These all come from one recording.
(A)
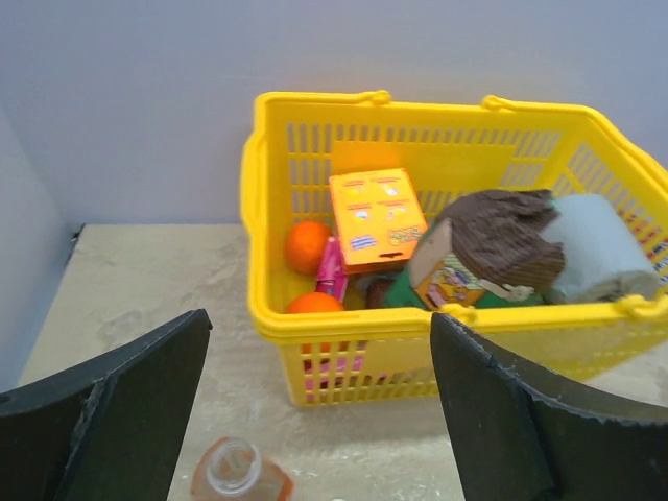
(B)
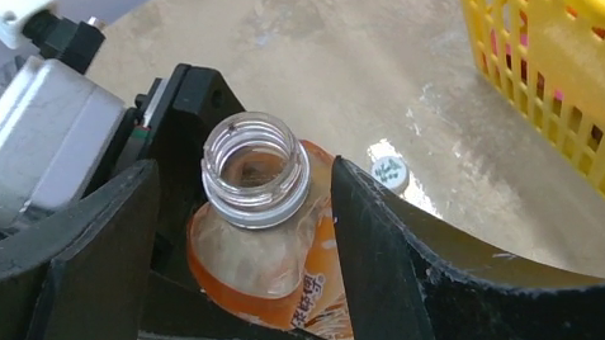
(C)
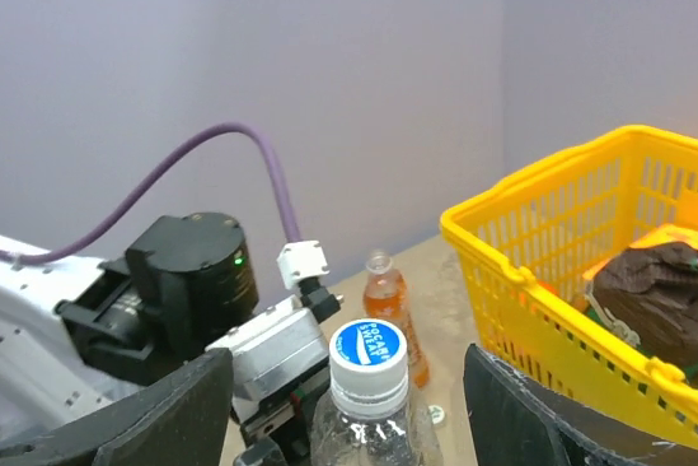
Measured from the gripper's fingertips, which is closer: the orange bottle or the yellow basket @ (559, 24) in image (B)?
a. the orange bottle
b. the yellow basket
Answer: a.
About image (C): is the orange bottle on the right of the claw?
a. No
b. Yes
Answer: b.
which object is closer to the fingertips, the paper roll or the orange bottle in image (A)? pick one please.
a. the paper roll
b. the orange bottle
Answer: b.
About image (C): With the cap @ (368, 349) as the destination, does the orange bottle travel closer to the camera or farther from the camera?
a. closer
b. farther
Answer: a.
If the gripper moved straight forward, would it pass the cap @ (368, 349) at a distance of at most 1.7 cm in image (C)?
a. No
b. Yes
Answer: a.
